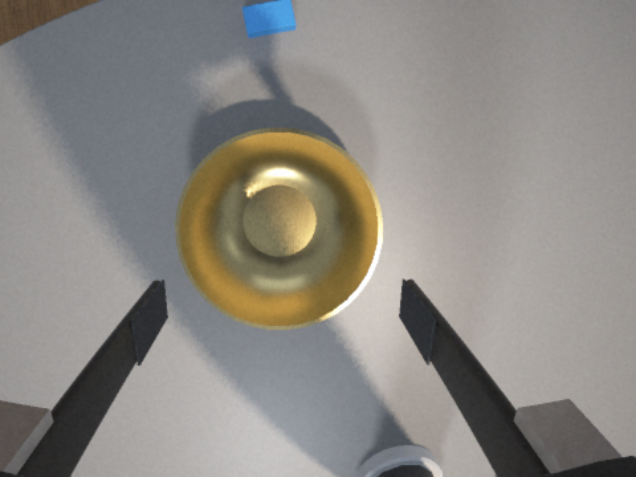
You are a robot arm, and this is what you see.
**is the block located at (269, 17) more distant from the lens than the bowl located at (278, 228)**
nope

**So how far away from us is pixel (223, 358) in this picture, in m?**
Looks like 0.352 metres.

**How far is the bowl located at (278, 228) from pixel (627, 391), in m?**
Best guess: 0.452 metres.

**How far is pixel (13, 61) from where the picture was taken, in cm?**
27.7 centimetres or so.

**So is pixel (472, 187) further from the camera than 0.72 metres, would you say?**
nope

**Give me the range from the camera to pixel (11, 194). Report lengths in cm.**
Looks like 30.4 centimetres.

